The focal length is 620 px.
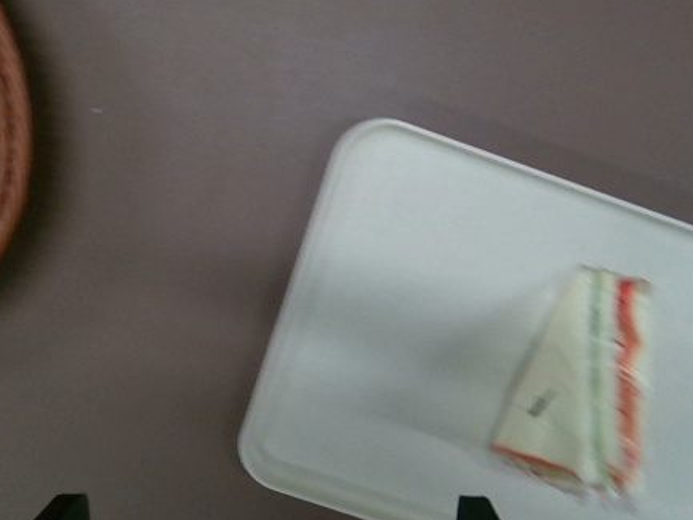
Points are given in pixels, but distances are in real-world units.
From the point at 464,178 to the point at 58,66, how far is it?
271 millimetres

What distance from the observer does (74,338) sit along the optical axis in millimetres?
428

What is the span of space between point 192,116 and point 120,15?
0.246ft

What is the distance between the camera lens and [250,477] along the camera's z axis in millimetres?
442

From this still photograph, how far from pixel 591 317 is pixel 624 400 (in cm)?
6.5

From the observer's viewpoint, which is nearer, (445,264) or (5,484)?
(445,264)

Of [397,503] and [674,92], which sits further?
[397,503]

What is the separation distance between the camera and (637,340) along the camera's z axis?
42.1cm

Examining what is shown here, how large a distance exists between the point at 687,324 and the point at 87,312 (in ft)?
1.344

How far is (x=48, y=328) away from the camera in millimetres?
427

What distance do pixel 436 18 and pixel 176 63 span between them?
165 mm

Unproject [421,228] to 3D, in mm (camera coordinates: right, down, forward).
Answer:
(49, -20, 413)

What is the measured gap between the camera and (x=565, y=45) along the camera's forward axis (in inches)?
15.61

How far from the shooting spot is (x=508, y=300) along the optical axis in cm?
41.9

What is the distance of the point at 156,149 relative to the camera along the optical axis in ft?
1.340

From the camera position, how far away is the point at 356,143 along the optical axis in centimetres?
40.5

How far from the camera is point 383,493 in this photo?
442 mm

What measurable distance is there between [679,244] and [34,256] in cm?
43.2

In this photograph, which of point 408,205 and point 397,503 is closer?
point 408,205

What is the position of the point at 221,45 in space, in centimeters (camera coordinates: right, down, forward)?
(-7.9, -13.5, 39.9)

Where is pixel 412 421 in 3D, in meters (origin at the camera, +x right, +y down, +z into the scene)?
(0.046, 0.114, 0.433)
